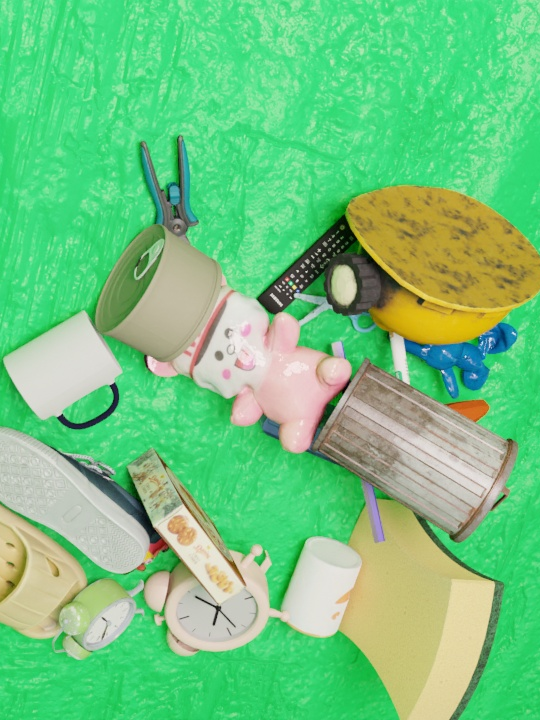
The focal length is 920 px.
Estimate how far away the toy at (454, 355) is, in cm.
115.9
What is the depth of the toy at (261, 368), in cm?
101.7
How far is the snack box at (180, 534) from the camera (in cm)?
106.5
